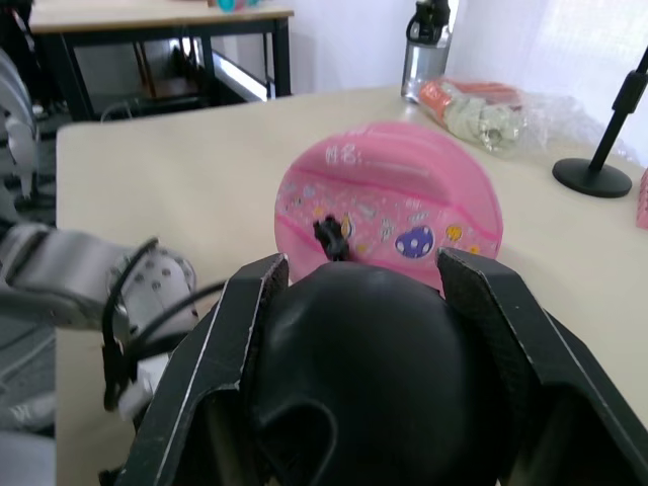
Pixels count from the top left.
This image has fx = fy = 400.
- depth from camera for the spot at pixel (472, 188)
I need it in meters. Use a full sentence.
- The distance between the lens and the spot at pixel (472, 188) is 0.264m.
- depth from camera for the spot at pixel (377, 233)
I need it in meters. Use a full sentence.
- The distance between the lens and the spot at pixel (377, 233) is 0.300m.
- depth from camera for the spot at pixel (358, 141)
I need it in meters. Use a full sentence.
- The distance between the lens and the spot at pixel (358, 141) is 0.301m.
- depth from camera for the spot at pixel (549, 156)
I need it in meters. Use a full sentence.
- The distance between the lens and the spot at pixel (549, 156) is 0.614m.
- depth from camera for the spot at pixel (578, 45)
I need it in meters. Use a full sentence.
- The distance between the lens and the spot at pixel (578, 45) is 0.660m.
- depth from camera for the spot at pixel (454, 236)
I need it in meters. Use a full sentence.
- The distance between the lens and the spot at pixel (454, 236) is 0.259m.
